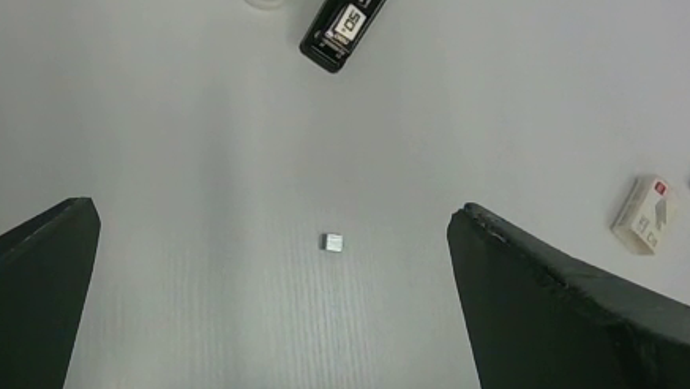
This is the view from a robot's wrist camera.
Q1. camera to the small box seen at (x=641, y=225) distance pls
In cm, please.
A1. 45.1 cm.

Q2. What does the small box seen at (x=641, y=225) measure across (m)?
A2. 0.035 m.

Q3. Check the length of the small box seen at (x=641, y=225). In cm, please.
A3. 5.8 cm.

